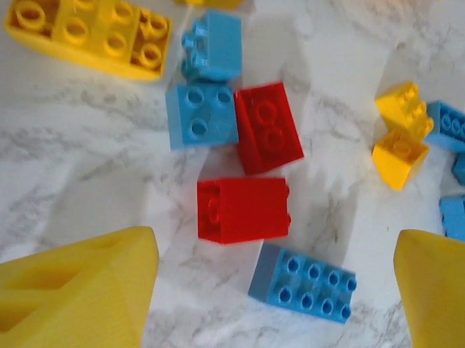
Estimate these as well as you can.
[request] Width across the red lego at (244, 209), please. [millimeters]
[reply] About 30 mm
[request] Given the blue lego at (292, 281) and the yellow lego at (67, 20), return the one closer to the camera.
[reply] The yellow lego
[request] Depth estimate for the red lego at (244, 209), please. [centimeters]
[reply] About 16.4 cm
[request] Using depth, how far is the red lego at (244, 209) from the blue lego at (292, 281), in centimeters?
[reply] About 5.7 cm
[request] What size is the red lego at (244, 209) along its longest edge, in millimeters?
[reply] About 48 mm
